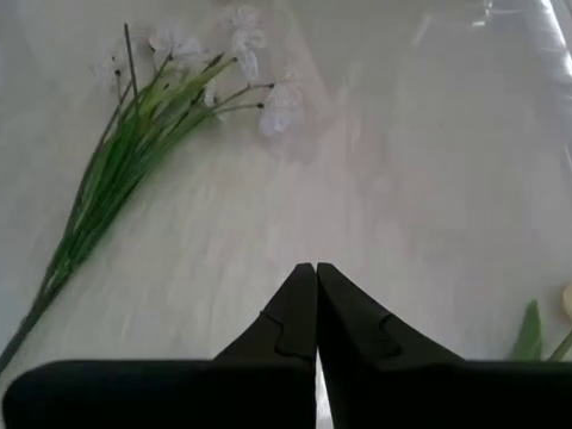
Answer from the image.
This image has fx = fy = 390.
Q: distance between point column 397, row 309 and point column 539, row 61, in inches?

11.9 in

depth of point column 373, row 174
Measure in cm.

26.4 cm

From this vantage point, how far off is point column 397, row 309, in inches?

8.7 in

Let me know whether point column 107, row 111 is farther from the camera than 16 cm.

yes

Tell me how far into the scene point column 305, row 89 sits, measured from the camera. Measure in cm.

28.7 cm

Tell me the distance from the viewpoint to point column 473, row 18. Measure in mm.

374 mm

